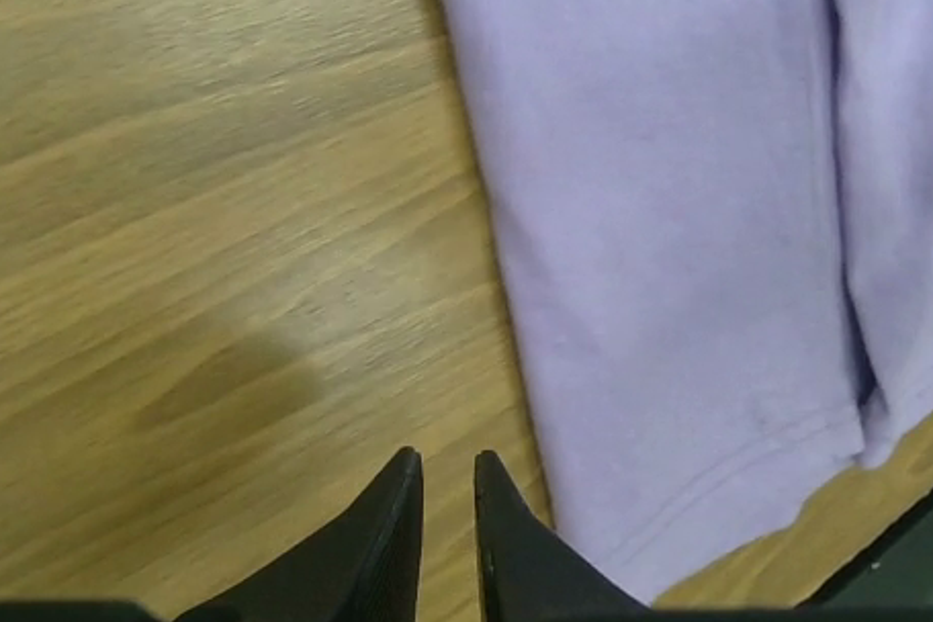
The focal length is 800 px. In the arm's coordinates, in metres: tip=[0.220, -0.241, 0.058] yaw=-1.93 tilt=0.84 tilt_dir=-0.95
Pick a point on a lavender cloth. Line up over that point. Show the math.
Lavender cloth: pixel (670, 95)
Spot straight below the gripper: (350, 412)
Offset right in the picture ≈ 0.091 m
Offset up in the picture ≈ 0.075 m
Picture right, in the arm's axes = (cos(yaw), sin(yaw)) = (cos(-1.93), sin(-1.93)) = (-0.352, -0.936)
Picture up, in the arm's axes = (-sin(yaw), cos(yaw)) = (0.936, -0.352)
Move = offset right · picture right + offset up · picture up = 0.091 · (-0.352, -0.936) + 0.075 · (0.936, -0.352) = (0.038, -0.112) m
Goal = tip + move = (0.220, -0.241) + (0.038, -0.112) = (0.258, -0.353) m
Distance to move = √(0.038² + (-0.112)²) = 0.118 m
Lined up already (within 0.02 m)? 0.118 ≥ 0.02, so no
